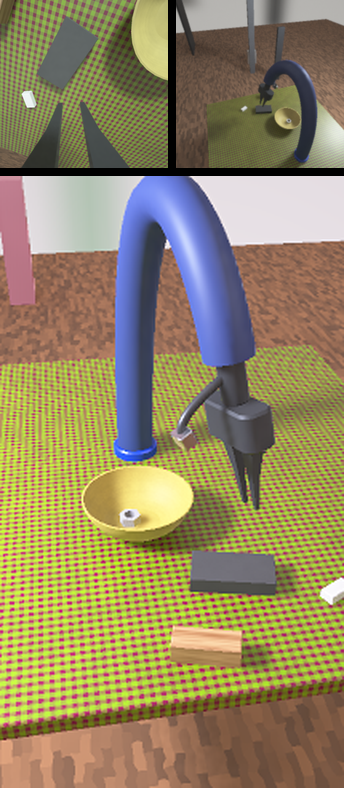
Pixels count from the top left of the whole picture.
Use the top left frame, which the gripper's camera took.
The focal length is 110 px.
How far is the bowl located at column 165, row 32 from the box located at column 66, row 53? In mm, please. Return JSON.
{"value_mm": 182}
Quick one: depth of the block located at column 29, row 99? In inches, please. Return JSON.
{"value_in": 11.2}
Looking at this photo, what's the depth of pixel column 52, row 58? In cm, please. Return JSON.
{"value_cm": 22.1}
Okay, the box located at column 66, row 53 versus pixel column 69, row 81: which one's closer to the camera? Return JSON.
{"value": "box located at column 66, row 53"}
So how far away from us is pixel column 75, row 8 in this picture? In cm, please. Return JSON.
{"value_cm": 20.4}
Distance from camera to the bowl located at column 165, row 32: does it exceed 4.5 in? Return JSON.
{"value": true}
